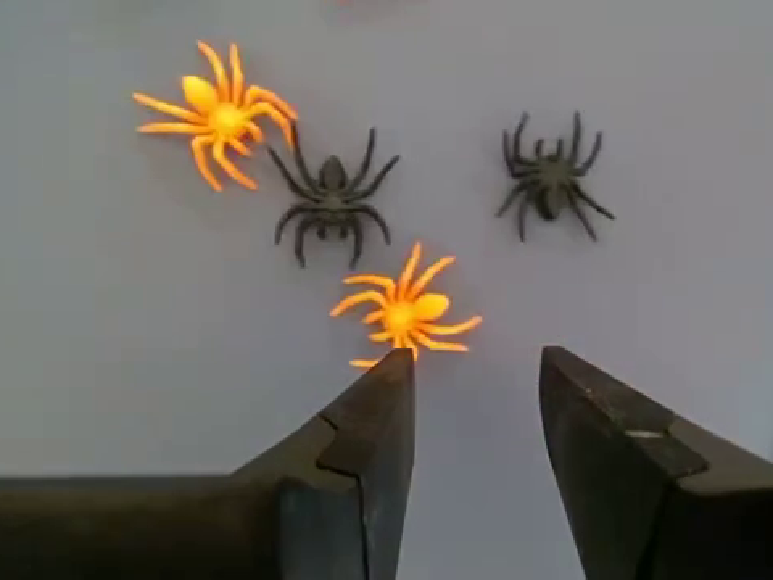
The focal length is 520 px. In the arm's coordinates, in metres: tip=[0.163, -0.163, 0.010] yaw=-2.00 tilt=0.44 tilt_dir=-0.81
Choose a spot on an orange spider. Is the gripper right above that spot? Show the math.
Orange spider: pixel (405, 314)
Where the gripper would land: (458, 364)
Gap right in the image ≈ -0.013 m
Gap up in the image ≈ 0.013 m
Image right, in the arm's axes = (cos(yaw), sin(yaw)) = (cos(-2.00), sin(-2.00)) = (-0.416, -0.909)
Image up, in the arm's axes = (-sin(yaw), cos(yaw)) = (0.909, -0.416)
Move = gap right · image right + gap up · image up = -0.013 · (-0.416, -0.909) + 0.013 · (0.909, -0.416) = (0.017, 0.006) m
New position = tip + move = (0.163, -0.163) + (0.017, 0.006) = (0.180, -0.157) m
Length of the move = √(0.017² + 0.006²) = 0.018 m
Lined up (within 0.02 m)? 0.018 < 0.02, so yes
